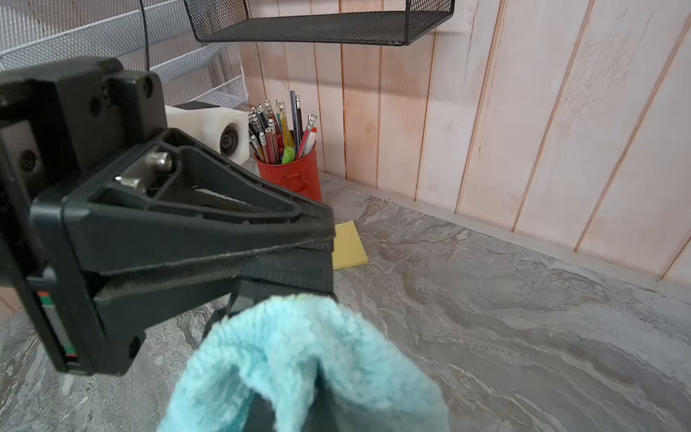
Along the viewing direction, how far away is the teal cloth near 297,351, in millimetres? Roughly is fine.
~73 mm
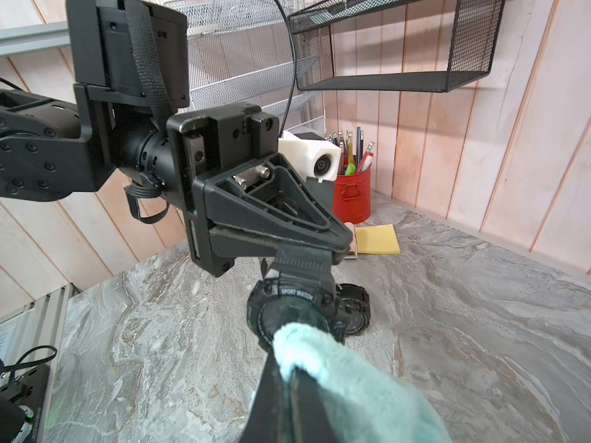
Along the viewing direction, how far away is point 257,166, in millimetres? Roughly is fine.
~159 mm
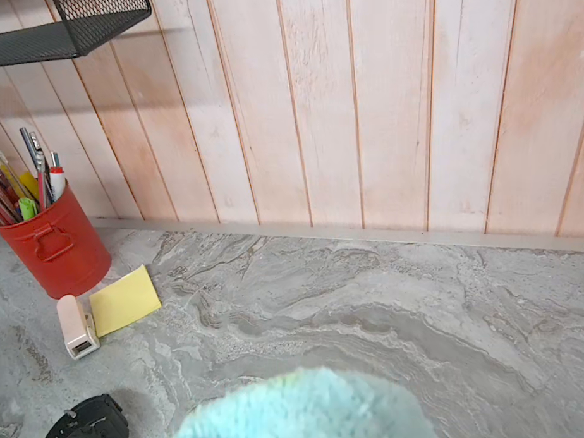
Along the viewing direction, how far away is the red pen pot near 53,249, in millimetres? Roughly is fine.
~502 mm
